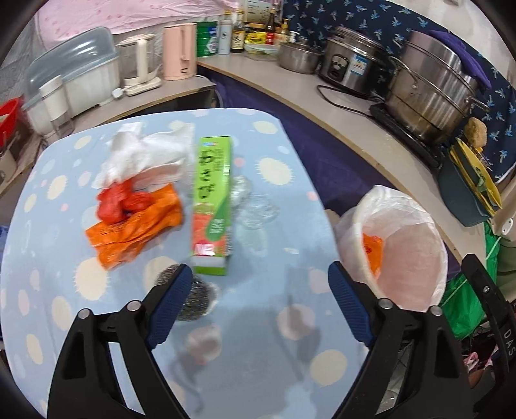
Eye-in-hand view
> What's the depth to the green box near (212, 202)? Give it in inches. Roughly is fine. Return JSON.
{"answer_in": 9}
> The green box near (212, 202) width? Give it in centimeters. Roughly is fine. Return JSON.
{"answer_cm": 4}
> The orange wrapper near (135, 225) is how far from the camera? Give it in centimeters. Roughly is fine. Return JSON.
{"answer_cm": 21}
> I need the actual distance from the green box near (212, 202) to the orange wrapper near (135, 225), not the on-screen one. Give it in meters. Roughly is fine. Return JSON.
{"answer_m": 0.10}
